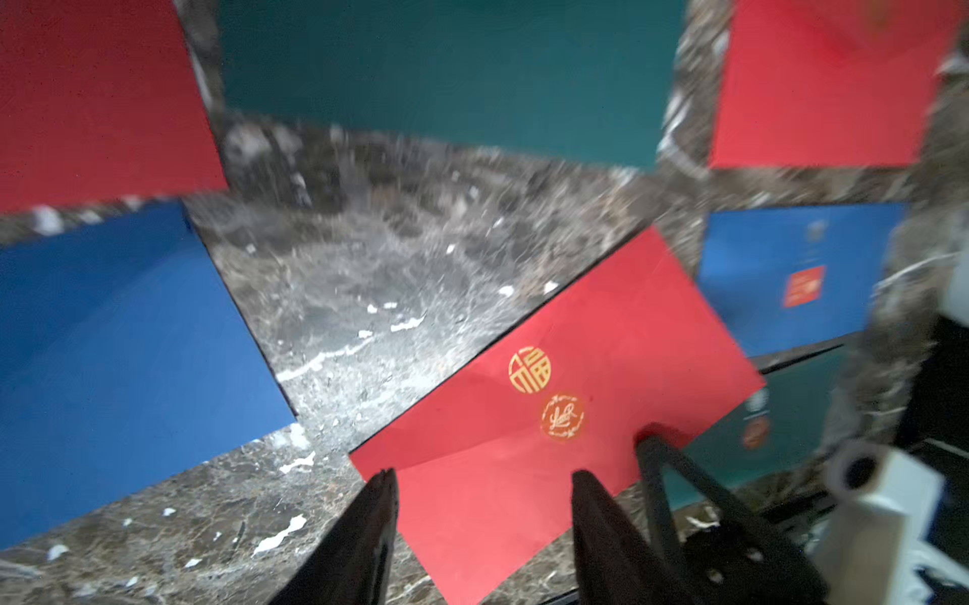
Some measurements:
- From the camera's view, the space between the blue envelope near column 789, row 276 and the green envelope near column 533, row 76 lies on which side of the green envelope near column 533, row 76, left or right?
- right
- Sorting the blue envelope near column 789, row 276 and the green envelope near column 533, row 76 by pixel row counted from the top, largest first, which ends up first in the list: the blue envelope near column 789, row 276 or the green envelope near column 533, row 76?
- the blue envelope
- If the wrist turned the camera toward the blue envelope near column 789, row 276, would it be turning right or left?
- right
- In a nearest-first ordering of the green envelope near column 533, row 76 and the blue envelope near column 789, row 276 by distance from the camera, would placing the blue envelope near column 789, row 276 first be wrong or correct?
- wrong
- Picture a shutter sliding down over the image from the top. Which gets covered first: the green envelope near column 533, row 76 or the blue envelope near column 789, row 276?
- the green envelope
